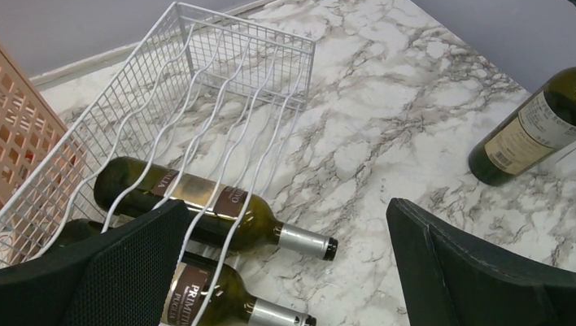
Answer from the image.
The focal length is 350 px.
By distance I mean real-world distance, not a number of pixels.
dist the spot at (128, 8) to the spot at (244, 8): 0.223 metres
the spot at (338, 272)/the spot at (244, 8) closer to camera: the spot at (338, 272)
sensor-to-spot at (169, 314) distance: 0.353 metres
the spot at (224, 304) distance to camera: 0.357 metres
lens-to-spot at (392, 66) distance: 0.656 metres
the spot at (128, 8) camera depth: 0.599 metres
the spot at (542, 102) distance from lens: 0.394 metres
